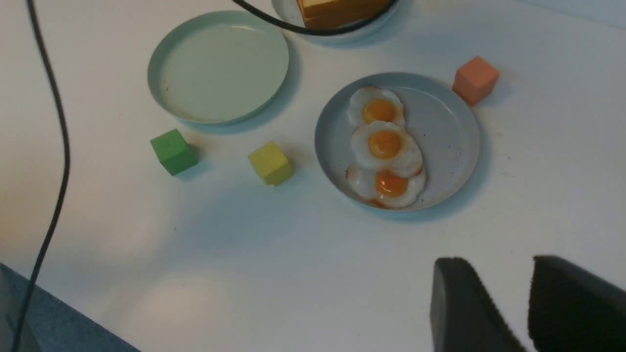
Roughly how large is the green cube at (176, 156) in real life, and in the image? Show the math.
Actual span: about 4.8 cm
Edge pixels: (165, 133), (183, 170)
Apparent span = sqrt((183 - 165)^2 + (170 - 133)^2) = 41 px
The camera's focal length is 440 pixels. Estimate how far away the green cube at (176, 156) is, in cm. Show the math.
Depth = focal length * actual span / apparent span = 440 * 4.8 / 41 = 51.5 cm
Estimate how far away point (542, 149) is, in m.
0.509
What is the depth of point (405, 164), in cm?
49.3
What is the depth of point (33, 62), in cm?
64.6
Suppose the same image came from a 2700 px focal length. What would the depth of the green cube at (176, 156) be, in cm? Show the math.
Depth = focal length * actual span / apparent span = 2700 * 4.8 / 41 = 316.1 cm
